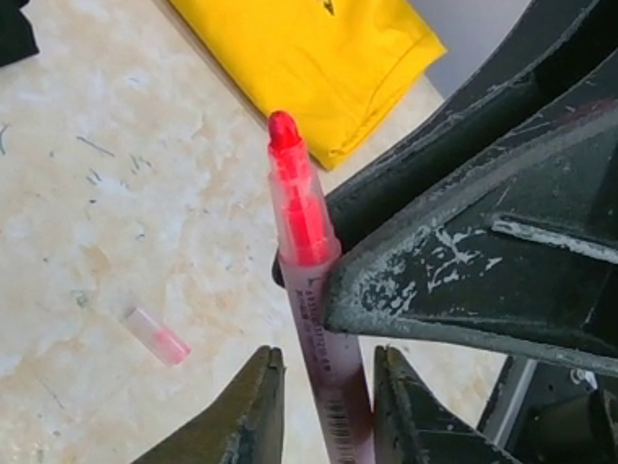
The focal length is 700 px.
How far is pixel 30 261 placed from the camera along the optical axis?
37.8 cm

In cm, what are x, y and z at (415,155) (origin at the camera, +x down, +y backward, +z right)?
(-1.5, -13.6, 2.1)

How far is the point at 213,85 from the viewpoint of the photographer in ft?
1.72

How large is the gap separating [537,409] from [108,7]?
1.465 feet

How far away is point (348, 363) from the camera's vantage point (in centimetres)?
12.9

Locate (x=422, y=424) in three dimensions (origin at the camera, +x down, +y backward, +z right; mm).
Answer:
(27, -98, 16)

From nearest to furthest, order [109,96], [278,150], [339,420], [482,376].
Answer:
[278,150] → [339,420] → [109,96] → [482,376]

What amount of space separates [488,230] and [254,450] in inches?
2.39

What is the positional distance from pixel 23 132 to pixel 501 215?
34.7cm

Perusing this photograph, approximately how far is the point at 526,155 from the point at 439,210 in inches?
0.74

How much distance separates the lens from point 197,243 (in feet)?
1.48

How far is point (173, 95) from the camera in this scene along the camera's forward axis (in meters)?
0.49

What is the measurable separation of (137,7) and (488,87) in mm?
417

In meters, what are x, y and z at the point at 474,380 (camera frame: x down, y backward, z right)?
(0.120, -0.558, 0.133)

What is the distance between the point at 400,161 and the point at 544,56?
40mm

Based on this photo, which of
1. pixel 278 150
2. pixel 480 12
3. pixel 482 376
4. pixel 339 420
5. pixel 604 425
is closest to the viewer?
pixel 278 150

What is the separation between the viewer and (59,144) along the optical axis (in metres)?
0.42

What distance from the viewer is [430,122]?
14.2 centimetres

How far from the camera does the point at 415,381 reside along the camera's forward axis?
0.12m

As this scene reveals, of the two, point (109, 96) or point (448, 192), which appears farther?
point (109, 96)

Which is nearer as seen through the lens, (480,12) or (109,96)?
(109,96)

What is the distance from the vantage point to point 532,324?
14.7cm

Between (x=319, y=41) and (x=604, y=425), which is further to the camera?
(x=319, y=41)
